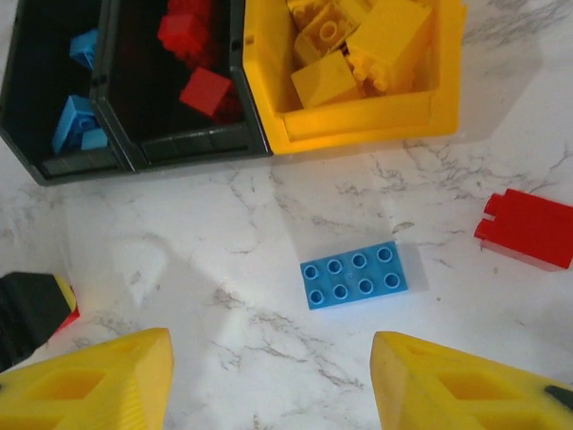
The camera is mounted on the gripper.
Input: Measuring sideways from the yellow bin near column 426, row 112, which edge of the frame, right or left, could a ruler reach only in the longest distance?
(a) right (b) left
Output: b
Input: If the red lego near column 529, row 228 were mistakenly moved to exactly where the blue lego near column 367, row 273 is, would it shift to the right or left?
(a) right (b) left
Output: b
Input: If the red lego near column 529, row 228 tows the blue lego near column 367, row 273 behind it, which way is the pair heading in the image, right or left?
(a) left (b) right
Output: b
